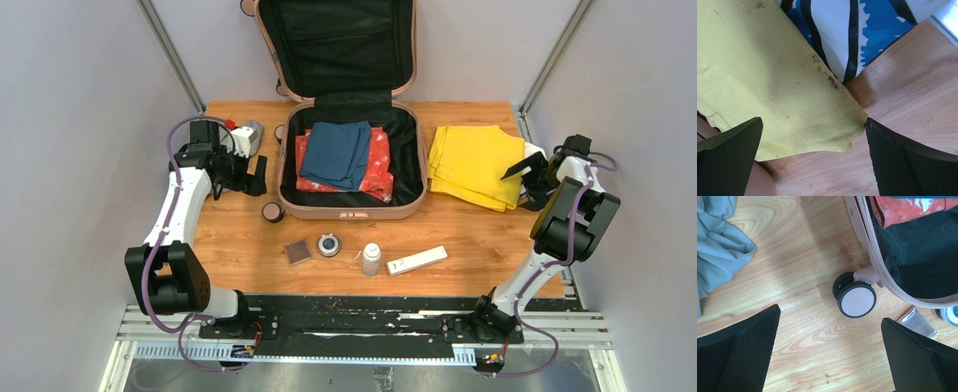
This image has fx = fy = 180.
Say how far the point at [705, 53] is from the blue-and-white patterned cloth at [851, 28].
Around 141 mm.

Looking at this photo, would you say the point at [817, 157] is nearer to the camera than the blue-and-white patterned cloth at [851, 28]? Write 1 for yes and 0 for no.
0

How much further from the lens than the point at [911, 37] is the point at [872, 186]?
The point at [872, 186] is 138 mm farther back.

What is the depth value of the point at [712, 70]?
Around 170 mm.

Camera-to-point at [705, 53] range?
About 159 mm from the camera.

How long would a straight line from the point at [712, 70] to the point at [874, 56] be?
About 156 mm, straight-line.

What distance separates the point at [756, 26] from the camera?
Looks like 112 mm.

